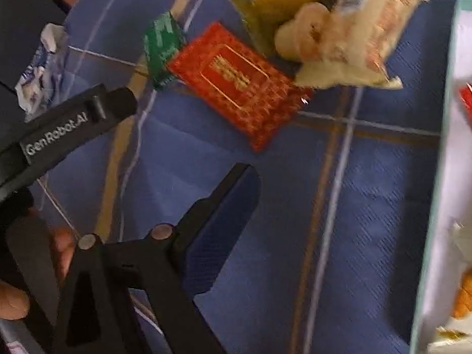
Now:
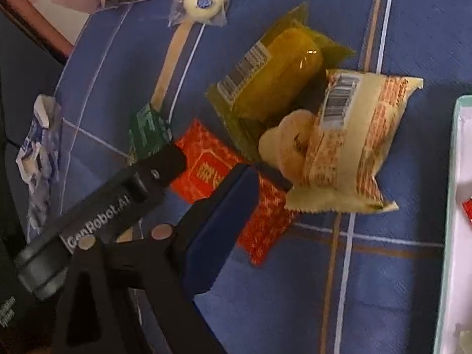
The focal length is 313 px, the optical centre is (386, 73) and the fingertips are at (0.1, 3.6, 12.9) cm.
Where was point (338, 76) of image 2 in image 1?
out of view
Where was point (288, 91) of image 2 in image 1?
out of view
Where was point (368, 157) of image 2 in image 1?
[379, 35]
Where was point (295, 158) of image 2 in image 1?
[310, 43]
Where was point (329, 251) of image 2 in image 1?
[329, 138]
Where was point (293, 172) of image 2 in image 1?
[307, 52]
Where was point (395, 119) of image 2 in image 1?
[403, 16]
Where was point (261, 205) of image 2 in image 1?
[269, 91]
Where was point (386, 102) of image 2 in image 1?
out of view
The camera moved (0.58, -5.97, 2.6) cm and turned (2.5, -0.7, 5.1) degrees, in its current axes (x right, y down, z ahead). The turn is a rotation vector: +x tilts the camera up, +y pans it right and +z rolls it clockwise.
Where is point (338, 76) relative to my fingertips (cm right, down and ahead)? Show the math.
Match in image 1: out of view, so can't triangulate
Depth: about 20.0 cm
Right of the camera = (x - centre x) * depth / focal length = (338 - 386) * 20.0 / 313 = -3.1 cm
Down from the camera = (y - centre y) * depth / focal length = (76 - 73) * 20.0 / 313 = 0.2 cm
From the fingertips = (right, down, depth) - fingertips = (-3.1, 0.2, 20.0) - (0.1, 3.6, 12.9) = (-3.2, -3.4, 7.1) cm
Between the fingers? no
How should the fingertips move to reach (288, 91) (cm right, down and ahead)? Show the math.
Match in image 1: out of view, so can't triangulate
Depth: about 21.4 cm
Right of the camera: about -6.9 cm
Down from the camera: about 1.3 cm
From the fingertips = (right, down, depth) - fingertips = (-6.9, 1.3, 21.4) - (0.1, 3.6, 12.9) = (-7.0, -2.3, 8.5) cm
Between the fingers? no
